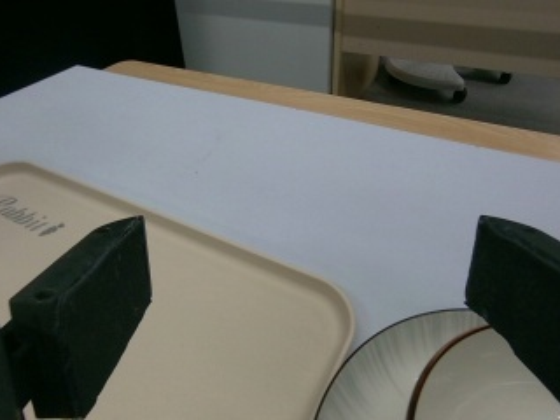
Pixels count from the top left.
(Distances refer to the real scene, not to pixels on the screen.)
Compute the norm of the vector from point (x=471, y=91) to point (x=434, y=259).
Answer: ~174.6 centimetres.
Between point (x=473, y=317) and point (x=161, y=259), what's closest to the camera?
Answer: Point (x=473, y=317).
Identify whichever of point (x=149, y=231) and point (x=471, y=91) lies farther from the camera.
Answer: Point (x=471, y=91).
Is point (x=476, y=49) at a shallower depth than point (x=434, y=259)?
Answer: No.
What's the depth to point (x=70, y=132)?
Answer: ~44.0 centimetres.
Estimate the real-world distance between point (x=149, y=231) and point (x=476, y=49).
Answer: ~126.6 centimetres.
